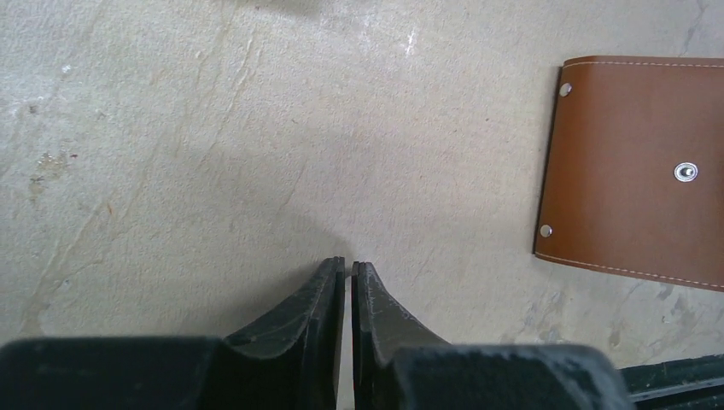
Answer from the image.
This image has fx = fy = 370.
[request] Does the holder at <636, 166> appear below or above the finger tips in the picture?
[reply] above
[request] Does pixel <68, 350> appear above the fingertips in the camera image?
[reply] no
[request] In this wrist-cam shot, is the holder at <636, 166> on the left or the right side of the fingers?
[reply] right
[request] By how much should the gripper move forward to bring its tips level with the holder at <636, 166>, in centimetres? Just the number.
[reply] 4.9
